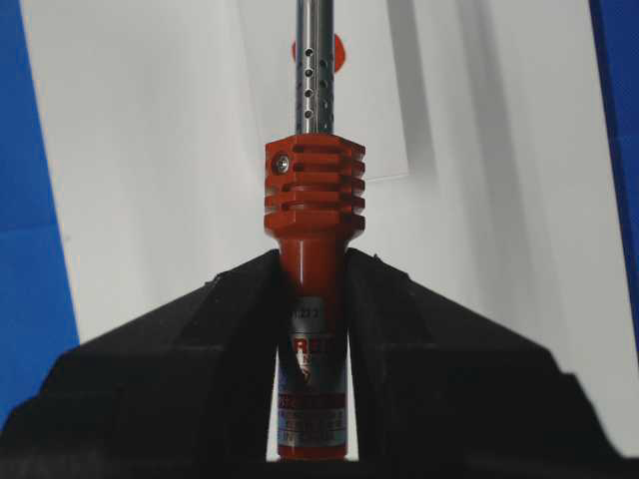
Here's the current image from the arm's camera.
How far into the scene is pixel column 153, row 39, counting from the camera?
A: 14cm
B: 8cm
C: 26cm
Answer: C
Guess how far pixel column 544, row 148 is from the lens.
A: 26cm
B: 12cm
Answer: A
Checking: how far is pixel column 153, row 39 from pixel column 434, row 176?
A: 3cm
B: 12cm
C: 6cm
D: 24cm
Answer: B
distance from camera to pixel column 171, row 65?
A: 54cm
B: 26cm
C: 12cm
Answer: B
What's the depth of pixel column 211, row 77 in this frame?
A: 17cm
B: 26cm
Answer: B
